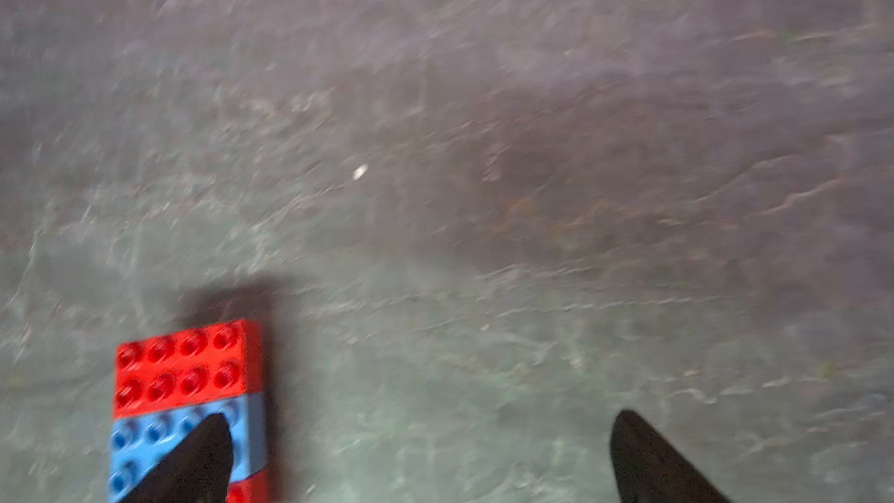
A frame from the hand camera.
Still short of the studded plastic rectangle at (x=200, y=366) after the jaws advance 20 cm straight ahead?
nope
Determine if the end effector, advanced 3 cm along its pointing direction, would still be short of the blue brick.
yep
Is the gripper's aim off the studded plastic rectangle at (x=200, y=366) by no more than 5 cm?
nope
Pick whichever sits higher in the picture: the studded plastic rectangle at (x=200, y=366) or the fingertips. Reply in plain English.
In the picture, the studded plastic rectangle at (x=200, y=366) appears higher than the fingertips.
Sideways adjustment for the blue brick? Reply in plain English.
Taken left-right from the claw, the blue brick is located 12 cm left.
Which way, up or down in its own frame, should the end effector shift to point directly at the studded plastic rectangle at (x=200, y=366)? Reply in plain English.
In gripper coordinates, the vertical direction toward the studded plastic rectangle at (x=200, y=366) is down.
